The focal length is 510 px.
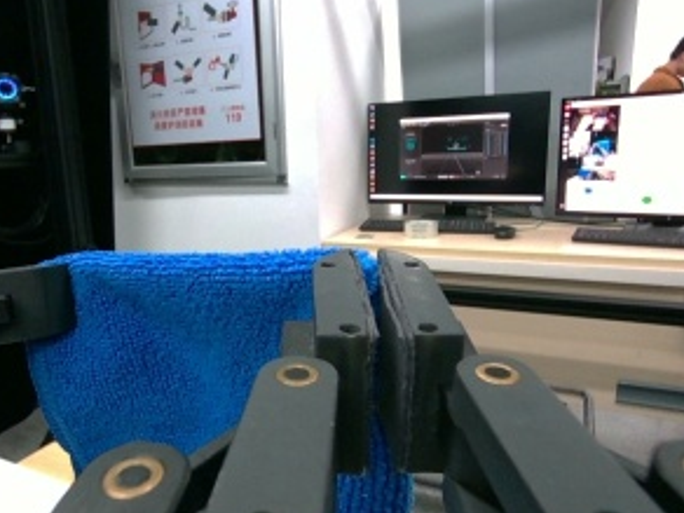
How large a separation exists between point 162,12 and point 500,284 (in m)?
1.320

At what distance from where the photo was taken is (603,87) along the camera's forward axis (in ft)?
10.553

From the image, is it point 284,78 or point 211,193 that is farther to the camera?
point 211,193

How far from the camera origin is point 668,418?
4.293ft

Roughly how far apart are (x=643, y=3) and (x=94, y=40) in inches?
121.22

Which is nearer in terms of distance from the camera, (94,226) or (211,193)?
(94,226)

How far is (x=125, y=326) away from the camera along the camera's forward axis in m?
0.164

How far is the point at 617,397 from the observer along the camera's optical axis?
4.426 feet

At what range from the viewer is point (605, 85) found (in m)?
3.206

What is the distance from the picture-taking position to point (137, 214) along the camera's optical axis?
181.4 centimetres

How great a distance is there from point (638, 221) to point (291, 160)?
107.7cm

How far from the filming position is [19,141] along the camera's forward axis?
145.4cm

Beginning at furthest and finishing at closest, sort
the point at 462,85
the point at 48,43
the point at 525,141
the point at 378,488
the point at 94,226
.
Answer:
the point at 462,85
the point at 525,141
the point at 94,226
the point at 48,43
the point at 378,488

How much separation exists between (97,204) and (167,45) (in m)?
0.558

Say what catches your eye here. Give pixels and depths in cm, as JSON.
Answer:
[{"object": "blue cloth", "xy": [179, 340], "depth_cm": 15.6}]

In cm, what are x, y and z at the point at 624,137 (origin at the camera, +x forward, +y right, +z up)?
(151.3, 82.0, 34.7)

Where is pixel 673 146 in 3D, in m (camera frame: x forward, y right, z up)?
(1.459, 0.926, 0.308)

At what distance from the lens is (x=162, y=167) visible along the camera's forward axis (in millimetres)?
1706
